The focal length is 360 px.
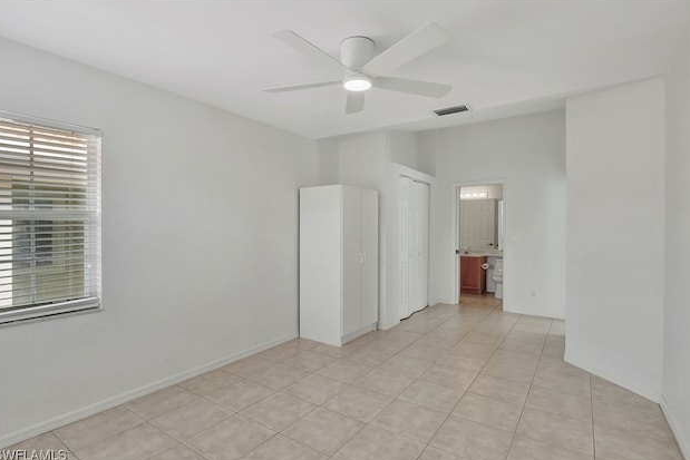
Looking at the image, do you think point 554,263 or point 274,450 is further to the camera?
point 554,263

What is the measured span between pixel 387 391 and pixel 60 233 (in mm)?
2830

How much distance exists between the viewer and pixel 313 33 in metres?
2.28

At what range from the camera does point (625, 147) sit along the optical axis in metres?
3.07

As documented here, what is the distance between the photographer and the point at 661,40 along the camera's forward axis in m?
2.35

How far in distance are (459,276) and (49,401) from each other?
5996mm

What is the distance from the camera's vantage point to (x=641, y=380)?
2.94 metres

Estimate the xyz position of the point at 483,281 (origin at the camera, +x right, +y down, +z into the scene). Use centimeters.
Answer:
(284, 105, 728)

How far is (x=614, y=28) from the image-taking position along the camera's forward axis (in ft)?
7.25

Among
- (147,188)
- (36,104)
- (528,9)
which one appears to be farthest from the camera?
(147,188)

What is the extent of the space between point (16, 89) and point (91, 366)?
2030 millimetres

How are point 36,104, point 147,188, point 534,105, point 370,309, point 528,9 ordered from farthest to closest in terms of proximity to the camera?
point 370,309
point 534,105
point 147,188
point 36,104
point 528,9

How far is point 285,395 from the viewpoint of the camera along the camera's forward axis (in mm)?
2998

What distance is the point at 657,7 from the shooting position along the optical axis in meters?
2.00

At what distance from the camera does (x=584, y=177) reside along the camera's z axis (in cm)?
337

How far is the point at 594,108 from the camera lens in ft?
10.8

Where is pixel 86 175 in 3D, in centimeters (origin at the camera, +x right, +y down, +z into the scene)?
(-198, -42, 274)

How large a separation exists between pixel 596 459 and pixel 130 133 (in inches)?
159

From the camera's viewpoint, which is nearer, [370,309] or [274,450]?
[274,450]

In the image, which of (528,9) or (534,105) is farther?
(534,105)

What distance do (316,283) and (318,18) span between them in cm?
300

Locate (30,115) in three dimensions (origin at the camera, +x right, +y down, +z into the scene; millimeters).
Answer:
(-2147, -784, 2443)

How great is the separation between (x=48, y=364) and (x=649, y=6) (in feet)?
14.5
